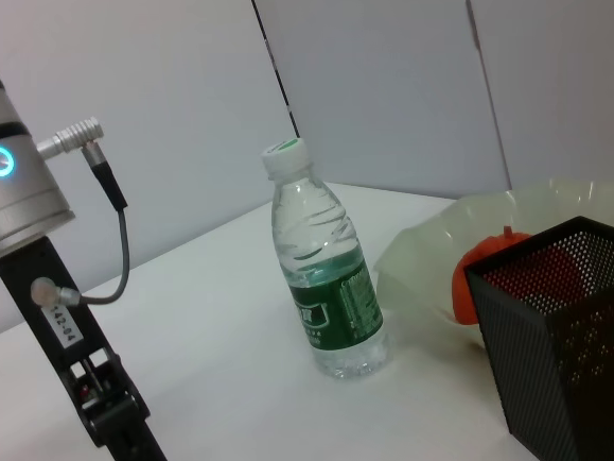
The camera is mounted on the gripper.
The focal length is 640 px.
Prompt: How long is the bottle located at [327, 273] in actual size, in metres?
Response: 0.177

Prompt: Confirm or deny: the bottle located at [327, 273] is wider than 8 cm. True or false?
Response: false

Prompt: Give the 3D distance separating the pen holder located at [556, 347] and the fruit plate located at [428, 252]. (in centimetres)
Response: 26.7

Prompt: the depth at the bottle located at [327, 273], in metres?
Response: 0.442

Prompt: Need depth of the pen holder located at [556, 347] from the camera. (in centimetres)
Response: 27.7

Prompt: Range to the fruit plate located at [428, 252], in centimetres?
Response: 54.1

